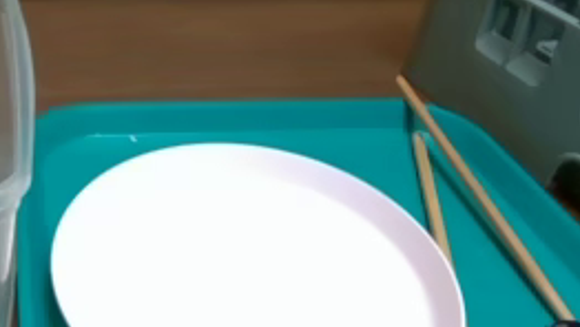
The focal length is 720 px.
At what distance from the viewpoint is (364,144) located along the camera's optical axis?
47.6 centimetres

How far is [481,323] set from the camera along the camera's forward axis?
0.365 m

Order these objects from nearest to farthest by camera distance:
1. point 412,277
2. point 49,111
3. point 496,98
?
point 412,277
point 49,111
point 496,98

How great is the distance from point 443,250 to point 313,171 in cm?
8.0

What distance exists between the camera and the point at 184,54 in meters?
0.543

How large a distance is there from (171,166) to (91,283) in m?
0.090

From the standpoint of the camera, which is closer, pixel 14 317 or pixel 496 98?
pixel 14 317

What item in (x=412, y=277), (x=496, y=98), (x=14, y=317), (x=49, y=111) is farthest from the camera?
(x=496, y=98)

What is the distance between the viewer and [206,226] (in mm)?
370

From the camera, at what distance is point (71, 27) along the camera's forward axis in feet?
1.780

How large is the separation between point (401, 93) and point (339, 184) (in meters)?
0.175

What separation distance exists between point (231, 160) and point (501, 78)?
0.209 meters

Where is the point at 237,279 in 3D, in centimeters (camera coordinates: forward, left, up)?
(34.6, 2.6, -5.4)

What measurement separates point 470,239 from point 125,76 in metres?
0.250

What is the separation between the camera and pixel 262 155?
40.3 centimetres

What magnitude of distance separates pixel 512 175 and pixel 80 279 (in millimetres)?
276

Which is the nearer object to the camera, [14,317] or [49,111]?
[14,317]

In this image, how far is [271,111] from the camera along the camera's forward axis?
0.468 meters

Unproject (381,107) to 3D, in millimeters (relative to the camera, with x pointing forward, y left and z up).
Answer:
(499, -60, 39)

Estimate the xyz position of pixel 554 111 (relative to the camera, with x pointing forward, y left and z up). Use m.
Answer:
(0.471, -0.162, 0.034)

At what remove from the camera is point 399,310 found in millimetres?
350

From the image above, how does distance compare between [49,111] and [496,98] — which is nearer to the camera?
[49,111]

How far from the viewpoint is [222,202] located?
38.7 cm
